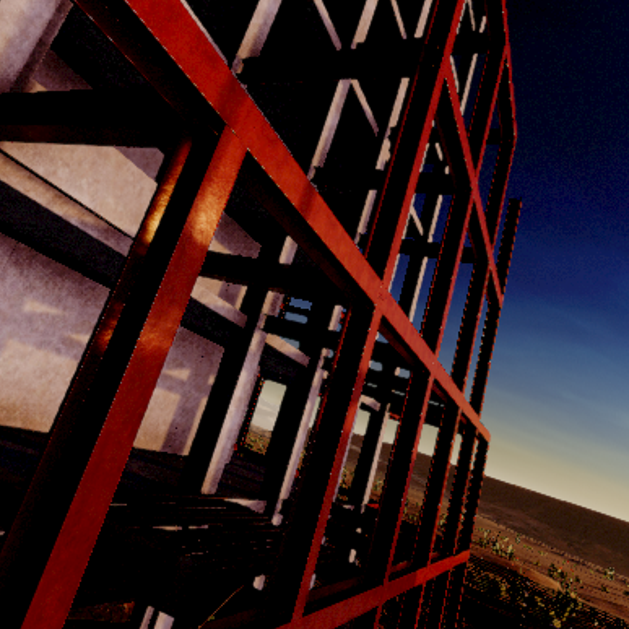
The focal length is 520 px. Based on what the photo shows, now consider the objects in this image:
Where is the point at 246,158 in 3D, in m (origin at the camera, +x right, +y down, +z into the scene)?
(-0.57, -1.32, 4.20)

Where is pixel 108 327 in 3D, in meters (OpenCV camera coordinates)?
(-1.36, 0.08, 3.34)

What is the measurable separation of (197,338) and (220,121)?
45.4 feet

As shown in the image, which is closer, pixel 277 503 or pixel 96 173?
pixel 96 173

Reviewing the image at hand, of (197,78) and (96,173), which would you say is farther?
(96,173)

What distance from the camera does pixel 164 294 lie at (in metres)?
3.25

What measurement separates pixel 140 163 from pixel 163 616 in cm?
1022

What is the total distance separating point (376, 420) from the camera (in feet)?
74.6

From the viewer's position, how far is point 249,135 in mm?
3702

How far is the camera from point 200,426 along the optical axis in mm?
11758

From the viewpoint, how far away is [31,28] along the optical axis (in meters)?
5.62

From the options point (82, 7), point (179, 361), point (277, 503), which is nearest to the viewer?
point (82, 7)

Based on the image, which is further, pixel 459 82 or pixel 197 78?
pixel 459 82

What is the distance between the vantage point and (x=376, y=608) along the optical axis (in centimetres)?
977

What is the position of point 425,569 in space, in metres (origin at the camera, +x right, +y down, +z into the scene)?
(2.39, 5.64, 13.24)

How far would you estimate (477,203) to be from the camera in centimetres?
1203

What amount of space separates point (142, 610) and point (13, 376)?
5.40 meters

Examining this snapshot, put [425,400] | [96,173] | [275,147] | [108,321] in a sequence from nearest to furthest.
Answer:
[108,321] < [275,147] < [96,173] < [425,400]

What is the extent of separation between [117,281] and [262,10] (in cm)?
873

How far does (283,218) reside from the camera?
201 inches

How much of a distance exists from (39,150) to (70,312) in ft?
21.7

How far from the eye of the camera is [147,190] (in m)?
8.20

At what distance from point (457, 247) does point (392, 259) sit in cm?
444
